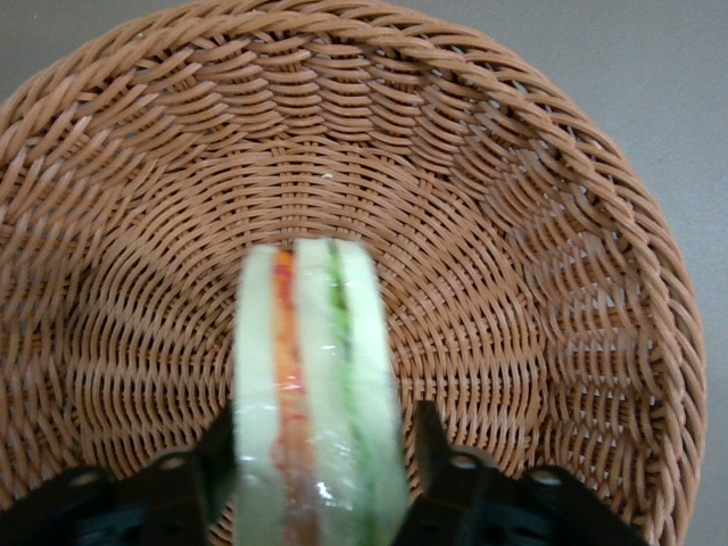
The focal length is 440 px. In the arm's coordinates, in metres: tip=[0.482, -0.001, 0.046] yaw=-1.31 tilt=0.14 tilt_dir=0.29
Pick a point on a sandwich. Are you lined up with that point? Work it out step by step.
Sandwich: at (319, 399)
Where the gripper would land: (334, 420)
Gap right in the picture ~ -0.001 m
Gap up in the picture ~ 0.019 m
Picture right, in the arm's axes = (cos(yaw), sin(yaw)) = (cos(-1.31), sin(-1.31)) = (0.258, -0.966)
Picture up, in the arm's axes = (-sin(yaw), cos(yaw)) = (0.966, 0.258)
Move = gap right * picture right + gap up * picture up = -0.001 * (0.258, -0.966) + 0.019 * (0.966, 0.258) = (0.018, 0.006) m
Goal = tip + move = (0.482, -0.001) + (0.018, 0.006) = (0.500, 0.005) m
Length of the move = sqrt(0.018**2 + 0.006**2) = 0.019 m
Lined up (within 0.02 m)? 0.019 < 0.02, so yes
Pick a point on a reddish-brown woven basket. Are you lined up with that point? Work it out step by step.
Reddish-brown woven basket: at (536, 284)
Where the gripper would land: (334, 420)
Gap right in the picture ~ 0.084 m
Gap up in the picture ~ 0.048 m
Picture right, in the arm's axes = (cos(yaw), sin(yaw)) = (cos(-1.31), sin(-1.31)) = (0.258, -0.966)
Picture up, in the arm's axes = (-sin(yaw), cos(yaw)) = (0.966, 0.258)
Move = gap right * picture right + gap up * picture up = 0.084 * (0.258, -0.966) + 0.048 * (0.966, 0.258) = (0.068, -0.069) m
Goal = tip + move = (0.482, -0.001) + (0.068, -0.069) = (0.550, -0.070) m
Length of the move = sqrt(0.068**2 + (-0.069)**2) = 0.097 m
Lined up (within 0.02 m)? 0.097 >= 0.02, so no
